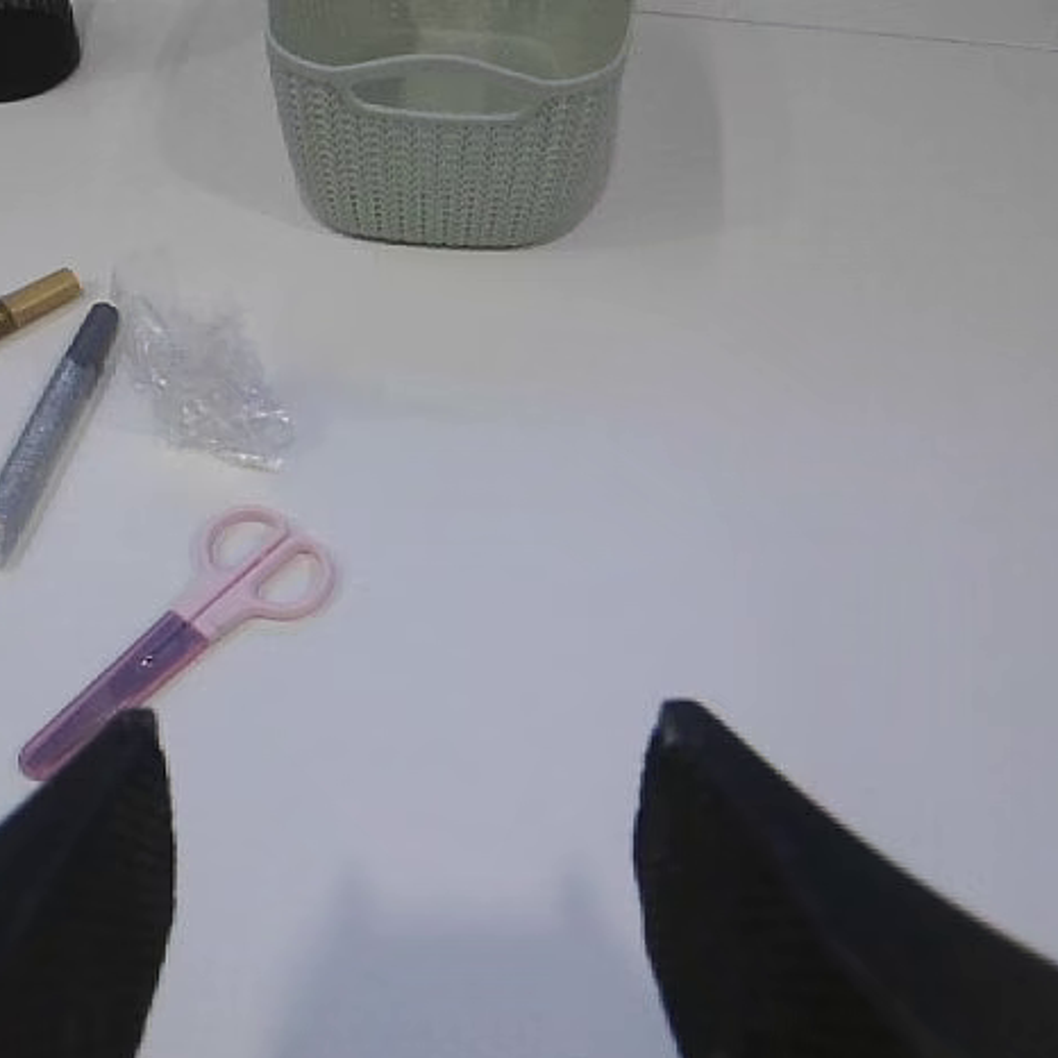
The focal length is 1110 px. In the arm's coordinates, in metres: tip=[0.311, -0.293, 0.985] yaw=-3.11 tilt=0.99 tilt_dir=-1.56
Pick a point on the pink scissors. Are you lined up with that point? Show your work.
Pink scissors: pixel (180, 636)
Spot straight below the gripper: (359, 1028)
Offset right in the picture ~ -0.061 m
Offset up in the picture ~ 0.121 m
Picture right, in the arm's axes = (cos(yaw), sin(yaw)) = (cos(-3.11), sin(-3.11)) = (-1.000, -0.032)
Picture up, in the arm's axes = (-sin(yaw), cos(yaw)) = (0.032, -1.000)
Move = offset right * picture right + offset up * picture up = -0.061 * (-1.000, -0.032) + 0.121 * (0.032, -1.000) = (0.065, -0.119) m
Goal = tip + move = (0.311, -0.293) + (0.065, -0.119) = (0.376, -0.412) m
Distance to move = sqrt(0.065**2 + (-0.119)**2) = 0.136 m
Lined up (within 0.02 m)? 0.136 >= 0.02, so no
